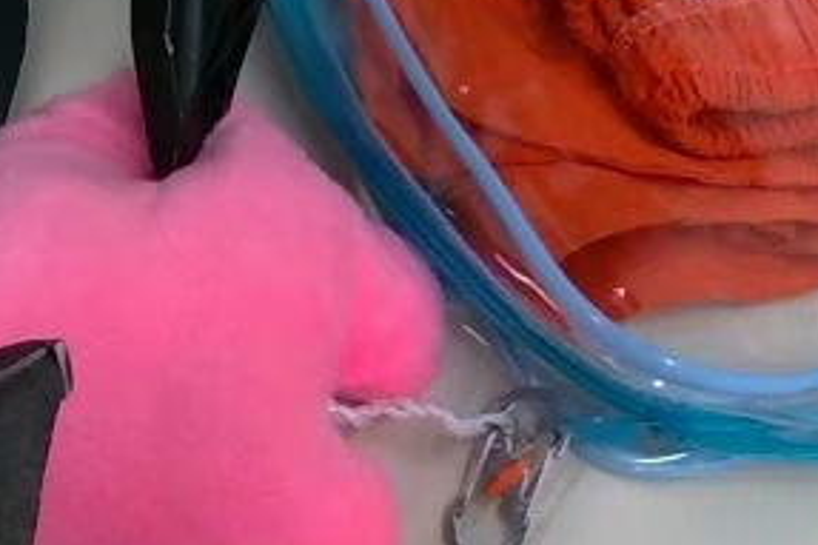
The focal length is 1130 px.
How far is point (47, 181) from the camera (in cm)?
16.0
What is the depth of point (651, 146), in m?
0.221
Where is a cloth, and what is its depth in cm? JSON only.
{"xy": [223, 298], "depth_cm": 15.8}
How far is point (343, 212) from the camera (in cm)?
18.5
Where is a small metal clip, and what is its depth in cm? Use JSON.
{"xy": [508, 463], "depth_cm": 21.3}
